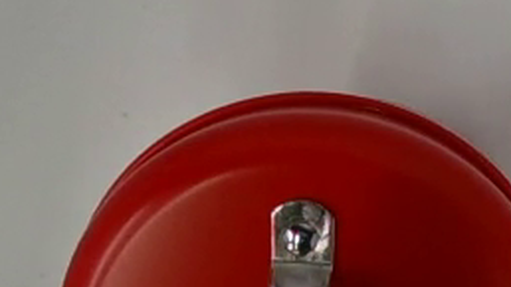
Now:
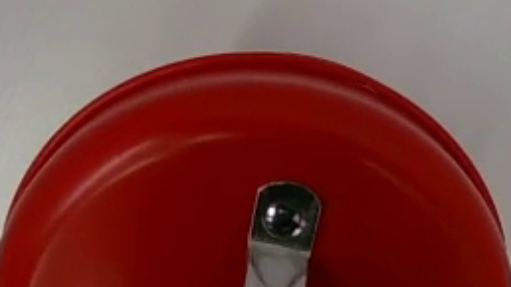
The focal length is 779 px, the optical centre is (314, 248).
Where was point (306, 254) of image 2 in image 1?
moved
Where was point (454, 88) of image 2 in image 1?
out of view
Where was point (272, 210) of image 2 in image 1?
moved
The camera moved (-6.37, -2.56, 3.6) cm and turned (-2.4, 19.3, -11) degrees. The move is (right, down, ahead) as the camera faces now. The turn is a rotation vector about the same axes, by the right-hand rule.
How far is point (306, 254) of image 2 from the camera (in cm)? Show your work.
Same point in image 1: it moved, so can't triangulate
Depth ≈ 15.0 cm
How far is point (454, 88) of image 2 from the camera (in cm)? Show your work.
Same point in image 1: out of view, so can't triangulate
Depth ≈ 31.4 cm
